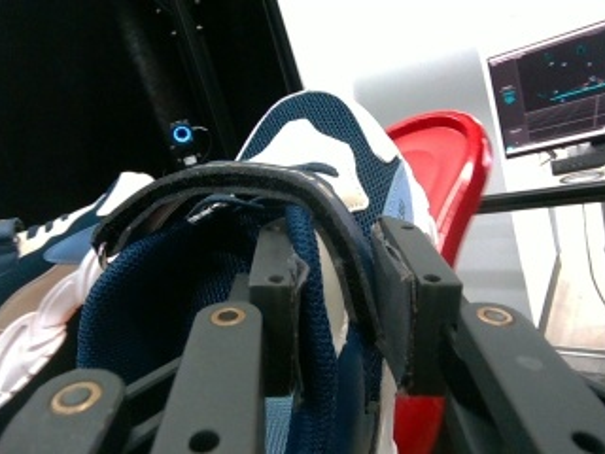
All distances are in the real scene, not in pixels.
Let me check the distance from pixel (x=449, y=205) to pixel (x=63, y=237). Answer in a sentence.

They're about 285 millimeters apart.

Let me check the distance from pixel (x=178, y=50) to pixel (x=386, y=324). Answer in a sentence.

They're about 1614 millimeters apart.

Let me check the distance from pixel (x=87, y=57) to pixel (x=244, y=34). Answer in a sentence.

They're about 543 millimeters apart.

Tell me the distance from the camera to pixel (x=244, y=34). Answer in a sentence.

Its depth is about 1495 millimeters.

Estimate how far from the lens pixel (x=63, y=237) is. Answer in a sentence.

Its depth is about 316 millimeters.

